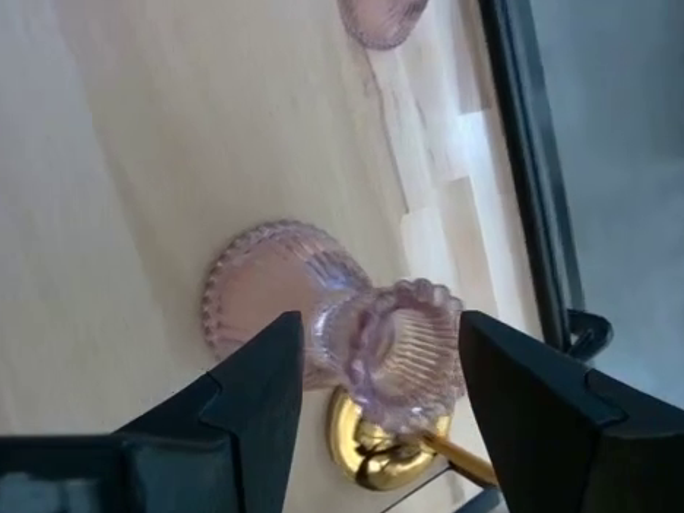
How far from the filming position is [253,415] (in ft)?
0.208

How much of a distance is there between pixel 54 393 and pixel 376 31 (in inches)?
12.92

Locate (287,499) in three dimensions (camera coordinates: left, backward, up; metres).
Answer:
(0.023, -0.201, -0.103)

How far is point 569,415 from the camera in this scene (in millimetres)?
66

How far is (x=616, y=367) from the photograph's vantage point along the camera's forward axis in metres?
2.055

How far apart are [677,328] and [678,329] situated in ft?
0.033

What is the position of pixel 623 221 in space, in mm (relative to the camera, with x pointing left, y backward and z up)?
(-1223, -2037, 153)

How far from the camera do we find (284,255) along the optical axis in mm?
182

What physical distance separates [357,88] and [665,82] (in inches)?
99.91

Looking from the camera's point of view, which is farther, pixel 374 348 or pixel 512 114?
pixel 512 114

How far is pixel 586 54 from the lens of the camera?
6.159 feet

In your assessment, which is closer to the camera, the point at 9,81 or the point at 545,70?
the point at 9,81

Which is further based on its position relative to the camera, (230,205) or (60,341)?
(230,205)

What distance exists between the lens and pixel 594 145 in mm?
1919

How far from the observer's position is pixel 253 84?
7.37 inches

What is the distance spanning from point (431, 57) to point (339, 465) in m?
0.340

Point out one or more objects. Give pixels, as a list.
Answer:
- pink glass holder [319,325]

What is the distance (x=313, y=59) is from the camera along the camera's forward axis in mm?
199
